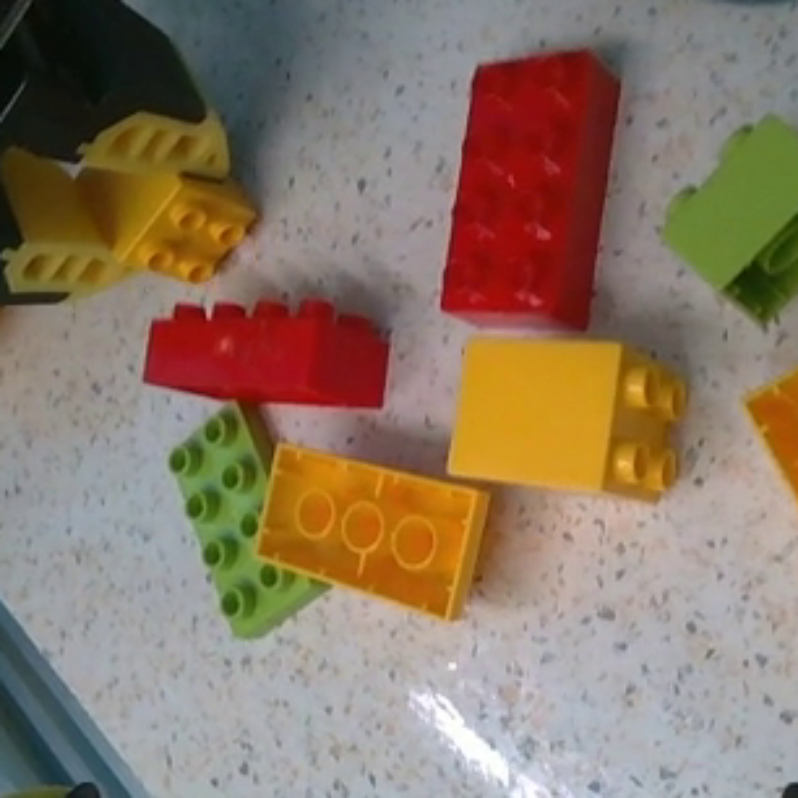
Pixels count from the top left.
If the long red brick at pixel <530, 183> were pushed to the left in the image, would it end up nearer the photo's centre?
=> yes
To bring the yellow block at pixel <564, 413> into the middle of the view after focusing on the green brick at pixel <233, 517>, should I tell the operator to pan left or right?
=> right
To bring the yellow block at pixel <564, 413> horizontally closer to the green brick at pixel <233, 517>, is moving it leftward in the image the wrong way?
=> no
